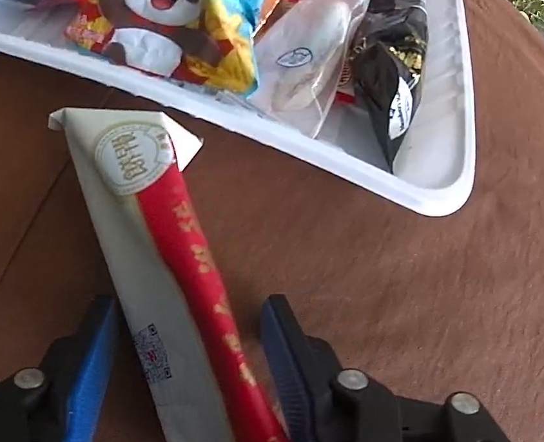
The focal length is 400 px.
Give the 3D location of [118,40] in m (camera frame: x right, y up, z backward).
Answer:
(-0.055, 0.068, -0.130)

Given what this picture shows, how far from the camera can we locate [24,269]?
0.125 meters

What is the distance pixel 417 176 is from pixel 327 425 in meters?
0.111

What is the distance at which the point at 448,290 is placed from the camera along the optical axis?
155 millimetres

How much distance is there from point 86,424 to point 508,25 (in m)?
0.367

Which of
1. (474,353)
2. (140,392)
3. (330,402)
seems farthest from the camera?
(474,353)

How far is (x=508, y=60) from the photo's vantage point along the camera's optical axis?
0.234 meters

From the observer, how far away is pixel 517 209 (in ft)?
0.593

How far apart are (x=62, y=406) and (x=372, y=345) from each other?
11.0 cm

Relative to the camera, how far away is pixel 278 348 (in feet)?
0.335

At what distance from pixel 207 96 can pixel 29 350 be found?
0.370 feet

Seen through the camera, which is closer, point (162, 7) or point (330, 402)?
point (330, 402)

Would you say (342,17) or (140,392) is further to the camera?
(342,17)

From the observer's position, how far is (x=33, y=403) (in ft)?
0.203

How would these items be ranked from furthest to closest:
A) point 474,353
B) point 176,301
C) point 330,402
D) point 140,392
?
1. point 474,353
2. point 140,392
3. point 176,301
4. point 330,402

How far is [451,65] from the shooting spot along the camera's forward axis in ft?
0.576

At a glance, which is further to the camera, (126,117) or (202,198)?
(202,198)

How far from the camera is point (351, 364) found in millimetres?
136

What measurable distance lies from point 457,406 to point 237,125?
10.4 cm

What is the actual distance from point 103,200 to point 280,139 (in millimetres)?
59

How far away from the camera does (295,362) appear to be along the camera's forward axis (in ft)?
0.293

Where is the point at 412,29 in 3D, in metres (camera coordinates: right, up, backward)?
(0.067, 0.083, -0.157)

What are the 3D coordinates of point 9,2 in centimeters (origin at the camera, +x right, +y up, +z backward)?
(-14.6, 12.8, -16.7)
